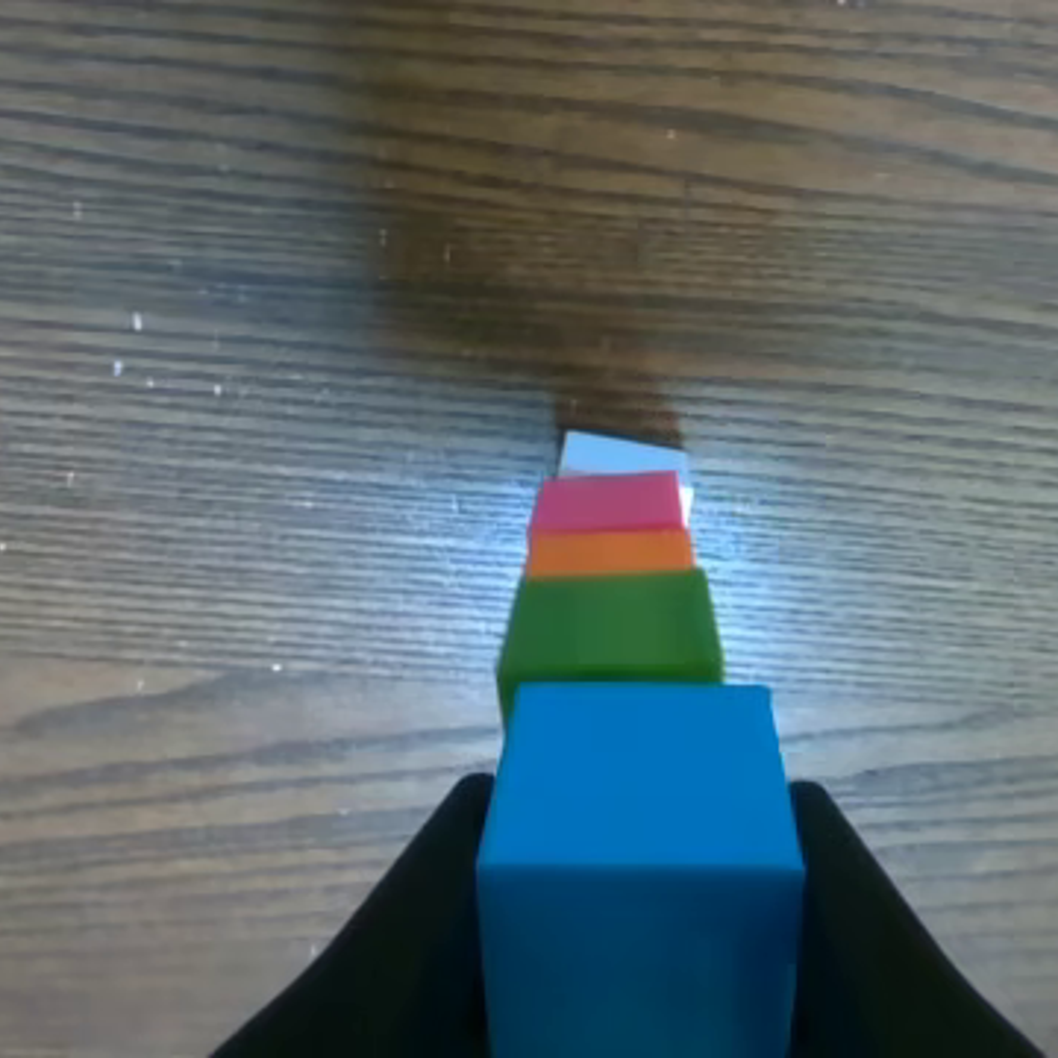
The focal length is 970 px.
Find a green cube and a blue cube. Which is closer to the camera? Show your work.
Green cube: at (601, 630), depth ≈ 12.3 cm
Blue cube: at (642, 871), depth ≈ 8.2 cm
Comparison: 8.2 < 12.3
Answer: blue cube
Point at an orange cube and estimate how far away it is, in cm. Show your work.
Pixel: (653, 548)
Edges: (529, 556), (691, 551)
Apparent size = √((691 - 529)² + (556 - 551)²) = 162 px
Real size ≈ 2.4 cm
Distance from the camera = focal length × real size / apparent size = 970 × 2.4 / 162 = 14.4 cm
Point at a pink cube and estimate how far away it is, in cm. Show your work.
Pixel: (609, 501)
Edges: (537, 507), (681, 498)
Apparent size = √((681 - 537)² + (507 - 498)²) = 144 px
Real size ≈ 2.4 cm
Distance from the camera = focal length × real size / apparent size = 970 × 2.4 / 144 = 16.2 cm
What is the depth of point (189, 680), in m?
0.222
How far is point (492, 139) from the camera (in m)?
0.185
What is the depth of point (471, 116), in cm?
18.3
